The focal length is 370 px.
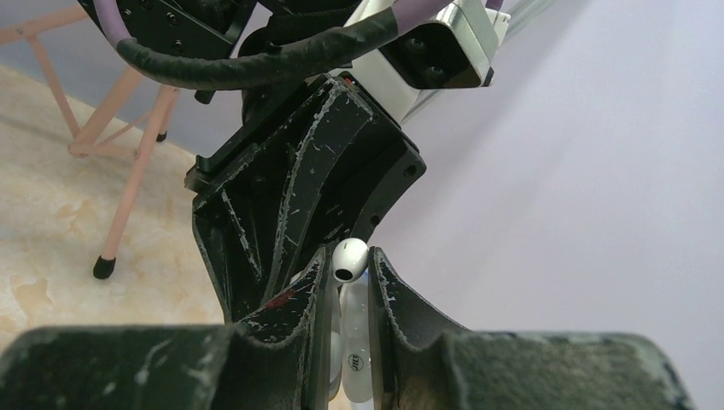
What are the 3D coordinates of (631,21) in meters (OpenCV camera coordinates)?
(0.436, -0.301, 0.591)

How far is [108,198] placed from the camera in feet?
1.626

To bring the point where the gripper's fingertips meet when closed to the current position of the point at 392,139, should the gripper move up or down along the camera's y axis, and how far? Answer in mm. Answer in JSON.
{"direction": "up", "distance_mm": 54}

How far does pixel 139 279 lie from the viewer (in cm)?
46.6

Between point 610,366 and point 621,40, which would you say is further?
point 621,40

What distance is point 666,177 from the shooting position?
49.6cm

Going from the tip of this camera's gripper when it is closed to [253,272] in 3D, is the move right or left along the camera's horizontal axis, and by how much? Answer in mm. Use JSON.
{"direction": "left", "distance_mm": 43}

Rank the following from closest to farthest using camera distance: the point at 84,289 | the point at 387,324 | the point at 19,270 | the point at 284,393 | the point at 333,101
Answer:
the point at 284,393, the point at 387,324, the point at 333,101, the point at 19,270, the point at 84,289

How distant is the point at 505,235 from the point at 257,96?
50.7cm

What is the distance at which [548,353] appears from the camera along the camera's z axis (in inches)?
1.32

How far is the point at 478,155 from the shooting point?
2.258 ft

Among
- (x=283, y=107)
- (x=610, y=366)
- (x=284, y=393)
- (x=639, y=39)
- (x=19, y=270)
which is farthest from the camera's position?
(x=639, y=39)

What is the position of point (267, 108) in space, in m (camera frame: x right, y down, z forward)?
(-0.044, -0.046, 0.172)

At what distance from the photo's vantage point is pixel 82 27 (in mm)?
534

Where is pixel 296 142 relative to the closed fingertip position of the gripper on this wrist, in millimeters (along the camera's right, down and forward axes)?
(-25, -49, 14)

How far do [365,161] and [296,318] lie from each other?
0.389ft

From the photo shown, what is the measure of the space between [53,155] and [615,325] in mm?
761

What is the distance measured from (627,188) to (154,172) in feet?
2.344

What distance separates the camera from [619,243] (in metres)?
0.504

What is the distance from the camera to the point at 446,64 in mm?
157

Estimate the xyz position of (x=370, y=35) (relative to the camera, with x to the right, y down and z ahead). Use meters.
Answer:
(0.002, -0.049, 0.105)

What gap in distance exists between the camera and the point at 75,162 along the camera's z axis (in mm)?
490

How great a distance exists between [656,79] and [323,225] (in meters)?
0.610

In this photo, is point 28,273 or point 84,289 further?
point 84,289

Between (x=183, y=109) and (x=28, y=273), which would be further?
(x=183, y=109)

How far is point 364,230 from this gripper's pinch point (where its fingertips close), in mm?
39

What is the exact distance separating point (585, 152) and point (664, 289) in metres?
0.224
